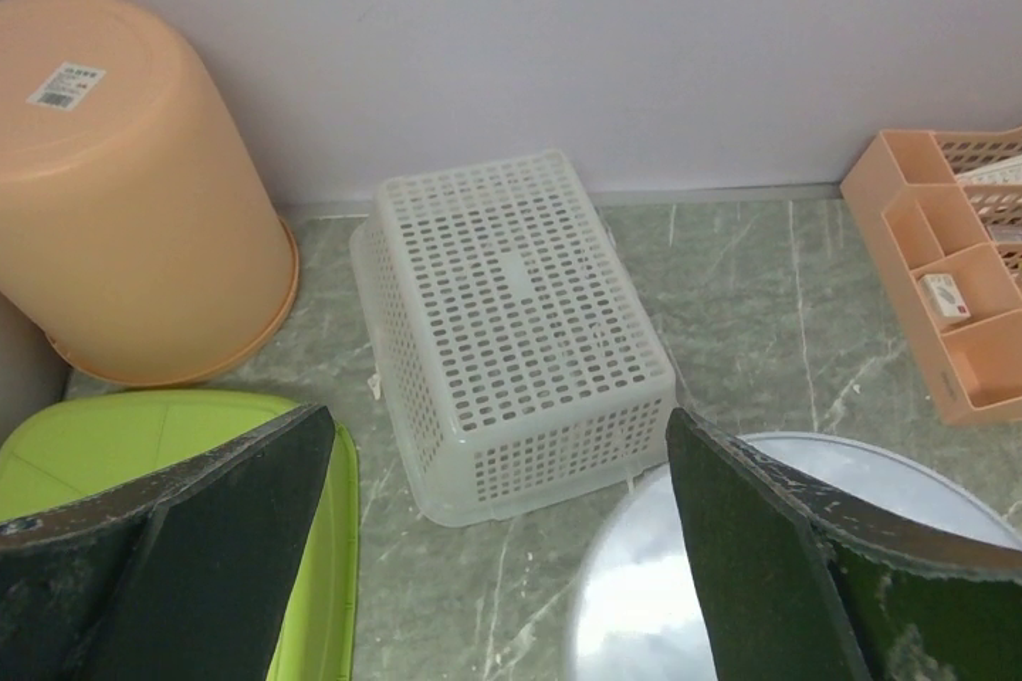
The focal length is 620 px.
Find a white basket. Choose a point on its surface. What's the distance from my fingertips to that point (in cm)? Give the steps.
Where the fingertips would meet: at (497, 416), depth ≈ 14.9 cm
White basket: at (525, 369), depth ≈ 49.5 cm
Ahead = object depth - fingertip depth = 49.5 - 14.9 = 34.6 cm
Right of the fingertips ≈ 0.9 cm
Down from the fingertips ≈ 0.3 cm
Distance = sqrt(ahead^2 + right^2 + down^2) = sqrt(34.6^2 + 0.9^2 + 0.3^2) = 34.6 cm
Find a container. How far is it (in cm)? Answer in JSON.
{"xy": [95, 197], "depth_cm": 39.7}
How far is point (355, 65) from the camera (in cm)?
55.2
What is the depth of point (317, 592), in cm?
43.3
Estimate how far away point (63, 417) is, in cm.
46.5
